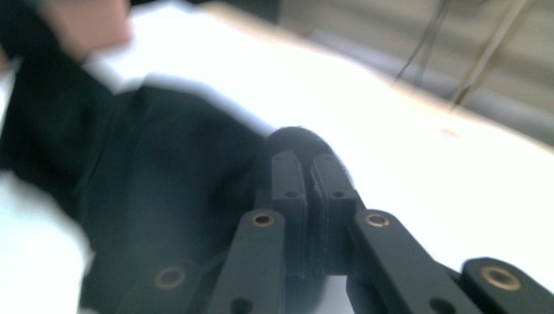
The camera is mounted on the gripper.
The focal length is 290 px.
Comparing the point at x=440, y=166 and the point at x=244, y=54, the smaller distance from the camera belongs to the point at x=440, y=166.
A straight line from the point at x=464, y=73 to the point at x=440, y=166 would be 122.7 cm long.
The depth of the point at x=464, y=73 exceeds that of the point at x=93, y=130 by 102.6 cm.
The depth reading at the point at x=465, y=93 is 127.8 cm.
